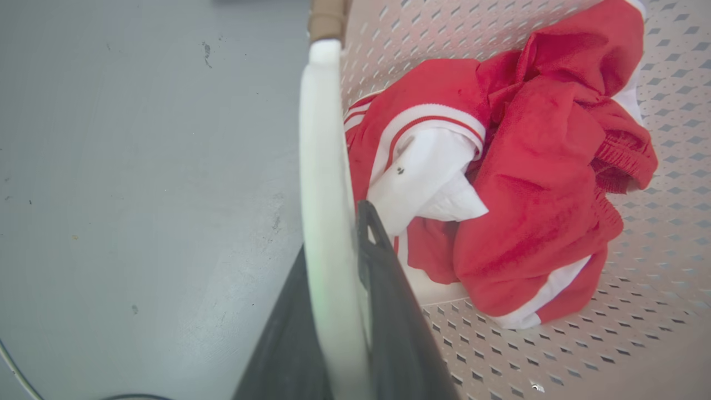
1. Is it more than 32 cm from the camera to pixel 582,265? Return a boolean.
False
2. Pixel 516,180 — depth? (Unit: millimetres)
197 mm, roughly.
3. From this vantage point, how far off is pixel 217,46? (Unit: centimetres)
42.5 cm or so.
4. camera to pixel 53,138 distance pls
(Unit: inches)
About 15.7 in.
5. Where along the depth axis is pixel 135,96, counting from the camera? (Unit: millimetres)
Roughly 414 mm.
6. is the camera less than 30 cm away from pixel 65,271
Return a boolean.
False
